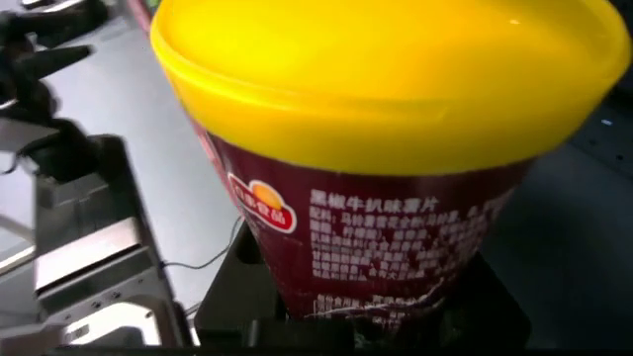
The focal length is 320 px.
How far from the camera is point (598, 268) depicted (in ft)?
0.837

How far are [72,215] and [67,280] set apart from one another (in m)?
0.103

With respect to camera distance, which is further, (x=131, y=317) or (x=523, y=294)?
(x=131, y=317)

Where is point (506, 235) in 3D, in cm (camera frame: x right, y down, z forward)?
(16.3, 5.1, 27.9)

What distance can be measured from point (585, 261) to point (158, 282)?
1.549ft

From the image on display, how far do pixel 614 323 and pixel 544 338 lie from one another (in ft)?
0.162

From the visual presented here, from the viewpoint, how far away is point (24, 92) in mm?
408

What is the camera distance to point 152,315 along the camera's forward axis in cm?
40.0

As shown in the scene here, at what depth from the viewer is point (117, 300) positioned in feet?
1.400

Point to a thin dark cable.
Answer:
(187, 266)

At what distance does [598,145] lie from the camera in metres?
0.297

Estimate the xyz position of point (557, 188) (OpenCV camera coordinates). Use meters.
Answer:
(0.218, 0.010, 0.296)

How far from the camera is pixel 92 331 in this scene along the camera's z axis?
39.1 cm

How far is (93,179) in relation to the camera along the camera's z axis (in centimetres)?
51.0

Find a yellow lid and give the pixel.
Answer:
[385, 68]

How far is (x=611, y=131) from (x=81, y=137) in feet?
2.139

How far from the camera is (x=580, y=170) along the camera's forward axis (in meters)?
0.303

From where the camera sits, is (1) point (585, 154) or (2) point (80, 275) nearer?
(1) point (585, 154)
